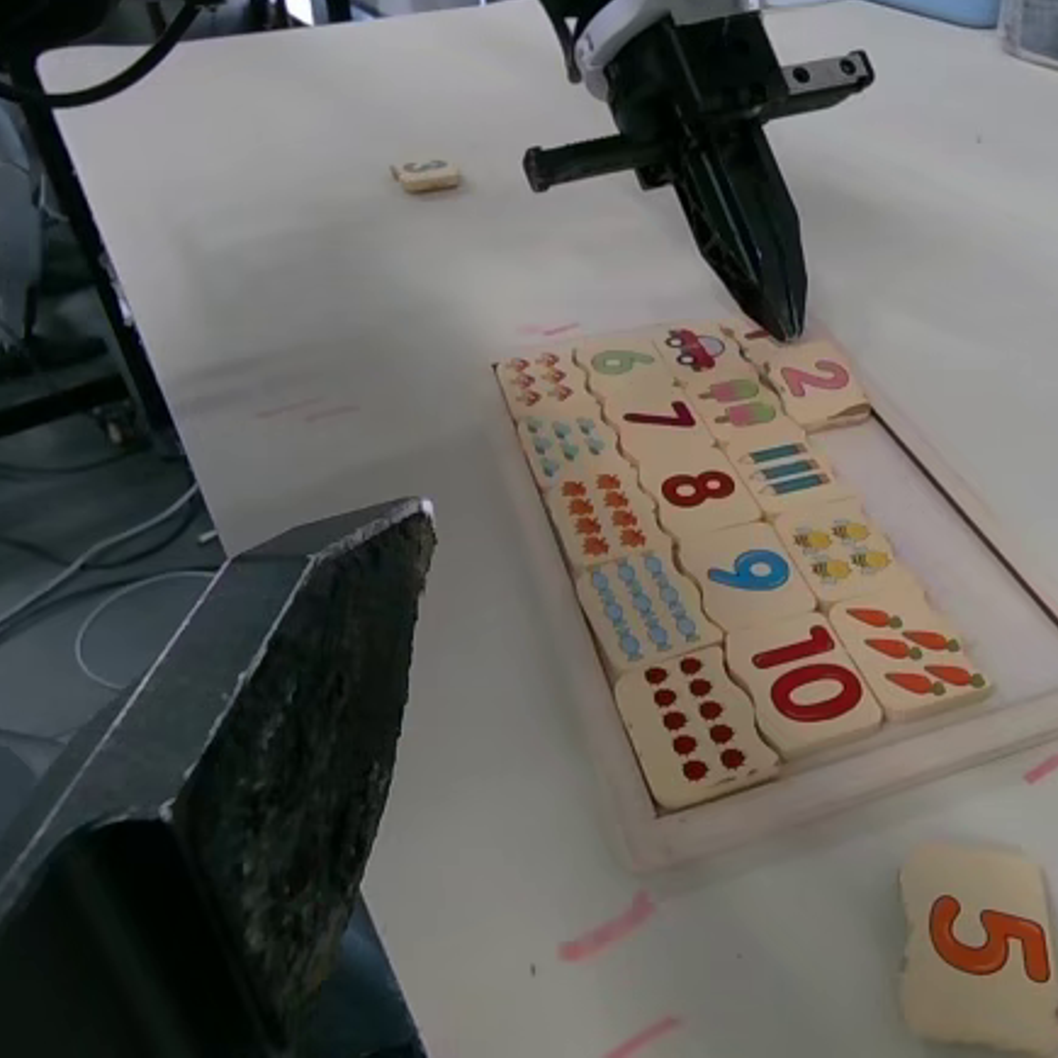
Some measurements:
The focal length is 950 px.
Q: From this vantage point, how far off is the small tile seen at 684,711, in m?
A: 0.215 meters
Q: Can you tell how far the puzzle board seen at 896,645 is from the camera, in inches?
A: 9.0 inches
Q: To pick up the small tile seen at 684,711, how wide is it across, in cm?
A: 2.7 centimeters
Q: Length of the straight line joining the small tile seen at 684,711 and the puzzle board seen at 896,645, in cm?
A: 5.5 centimeters
